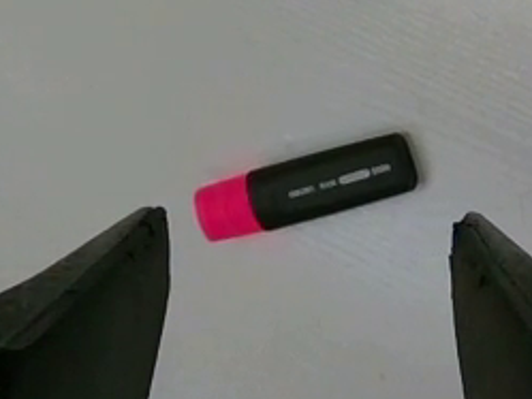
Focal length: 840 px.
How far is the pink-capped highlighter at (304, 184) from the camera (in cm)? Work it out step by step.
Physical span ≈ 2.6 cm
Edges: (297, 158), (314, 217)
Apparent span = sqrt((314 - 297)^2 + (217 - 158)^2) = 61 px
Distance = focal length * physical span / apparent span = 840 * 2.6 / 61 = 35.8 cm
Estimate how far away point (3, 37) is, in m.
0.44
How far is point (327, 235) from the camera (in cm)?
36.0
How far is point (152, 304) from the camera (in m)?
0.14
